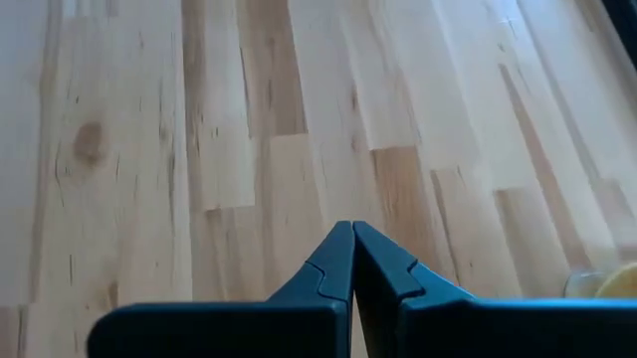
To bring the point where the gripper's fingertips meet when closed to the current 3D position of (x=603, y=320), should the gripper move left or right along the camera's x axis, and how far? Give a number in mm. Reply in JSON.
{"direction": "right", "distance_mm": 20}

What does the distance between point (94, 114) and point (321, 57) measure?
0.175 metres

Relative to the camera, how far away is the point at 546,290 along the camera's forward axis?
22.9 centimetres

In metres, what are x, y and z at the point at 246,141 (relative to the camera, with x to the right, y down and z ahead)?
(-0.057, -0.028, 0.236)

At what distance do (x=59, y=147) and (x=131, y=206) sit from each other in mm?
67

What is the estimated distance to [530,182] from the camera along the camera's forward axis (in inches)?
9.99

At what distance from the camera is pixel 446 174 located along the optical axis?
24.7 cm

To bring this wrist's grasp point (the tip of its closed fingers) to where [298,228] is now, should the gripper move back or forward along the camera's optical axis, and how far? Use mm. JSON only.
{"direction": "forward", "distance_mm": 112}

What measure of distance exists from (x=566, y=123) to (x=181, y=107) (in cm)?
31.6

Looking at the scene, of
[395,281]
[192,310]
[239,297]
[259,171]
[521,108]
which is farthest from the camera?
[521,108]

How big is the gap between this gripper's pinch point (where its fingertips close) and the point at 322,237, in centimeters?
11.5

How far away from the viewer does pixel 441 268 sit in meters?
0.225

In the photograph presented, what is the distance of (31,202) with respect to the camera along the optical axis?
0.205m

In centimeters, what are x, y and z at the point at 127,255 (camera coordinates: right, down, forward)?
(-12.4, 4.8, 20.3)

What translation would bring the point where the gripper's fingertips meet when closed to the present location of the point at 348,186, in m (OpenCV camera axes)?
(0.007, -0.014, 0.126)

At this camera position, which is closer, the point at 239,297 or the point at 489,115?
the point at 239,297

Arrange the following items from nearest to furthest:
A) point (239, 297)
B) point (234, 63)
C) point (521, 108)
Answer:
1. point (239, 297)
2. point (234, 63)
3. point (521, 108)

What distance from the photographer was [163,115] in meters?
0.234

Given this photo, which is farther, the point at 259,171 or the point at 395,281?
the point at 259,171

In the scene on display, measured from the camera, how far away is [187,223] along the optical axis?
0.700 feet

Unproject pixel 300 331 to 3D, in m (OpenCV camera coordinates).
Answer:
(-0.003, 0.016, 0.034)

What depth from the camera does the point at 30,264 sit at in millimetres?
195

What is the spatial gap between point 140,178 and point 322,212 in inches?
4.97

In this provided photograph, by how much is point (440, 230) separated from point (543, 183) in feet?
0.324

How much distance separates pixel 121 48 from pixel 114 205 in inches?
4.89

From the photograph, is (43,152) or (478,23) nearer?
(43,152)

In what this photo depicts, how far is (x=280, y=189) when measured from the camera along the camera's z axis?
0.748 feet
